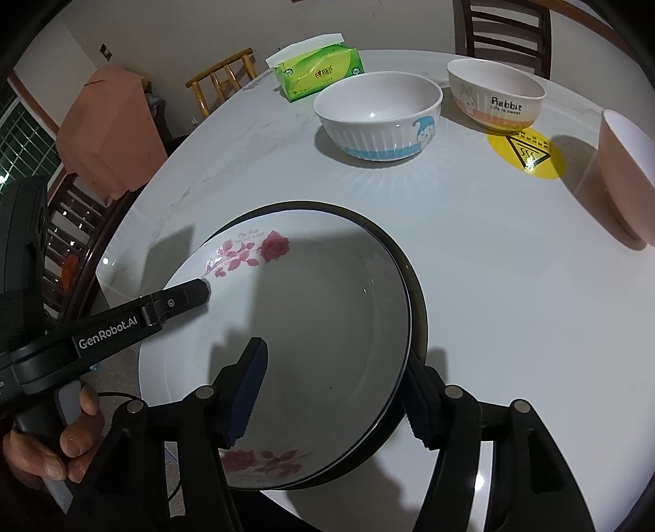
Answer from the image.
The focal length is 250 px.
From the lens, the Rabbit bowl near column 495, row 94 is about 140 mm away.
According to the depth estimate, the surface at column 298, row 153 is 258 mm from the camera.
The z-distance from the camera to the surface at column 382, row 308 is 131 mm.
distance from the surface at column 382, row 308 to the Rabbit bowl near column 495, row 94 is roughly 217 mm
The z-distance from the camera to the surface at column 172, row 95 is 1343 mm.
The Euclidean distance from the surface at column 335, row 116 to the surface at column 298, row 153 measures 68 mm.
